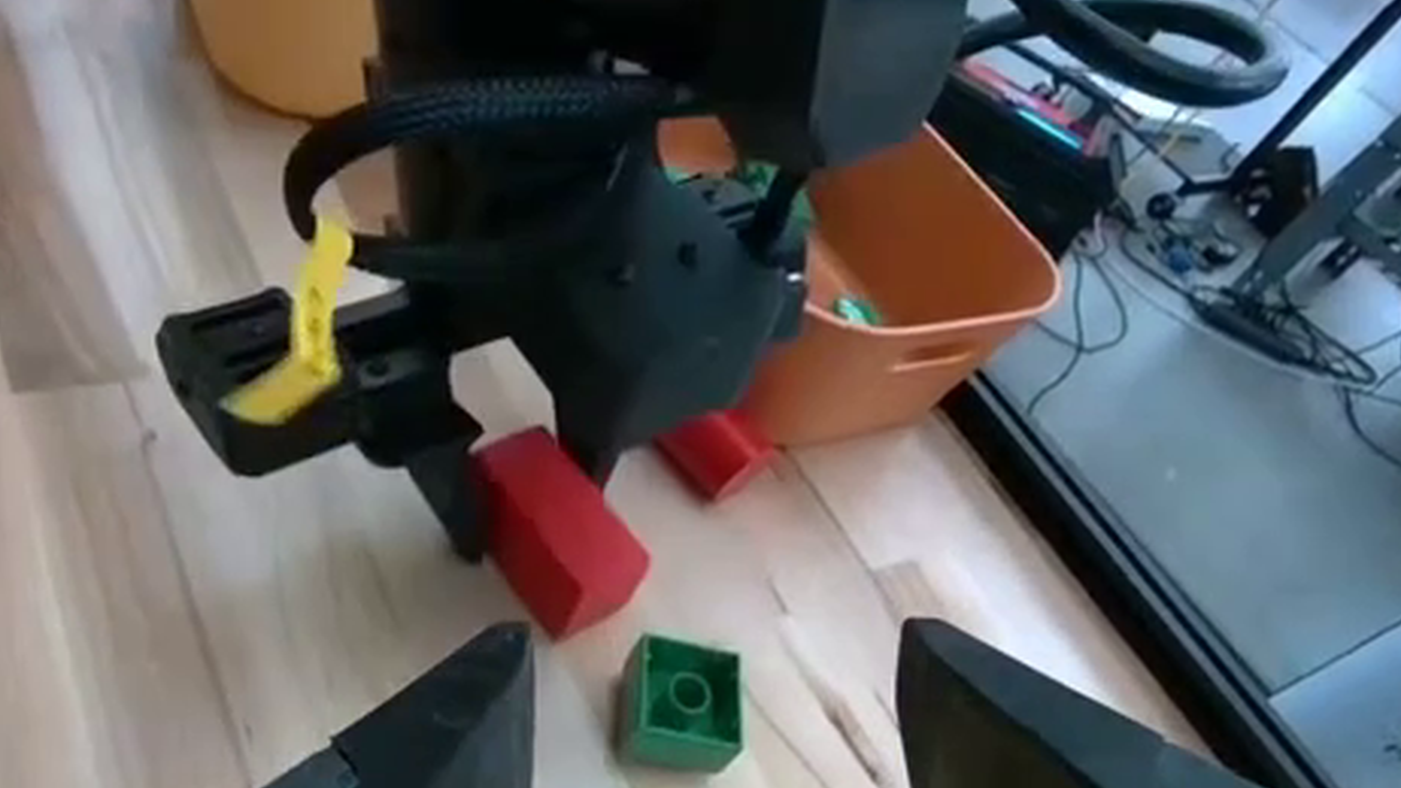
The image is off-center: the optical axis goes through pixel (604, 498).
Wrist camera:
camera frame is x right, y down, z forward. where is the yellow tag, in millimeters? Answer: [-74, -26, 220]
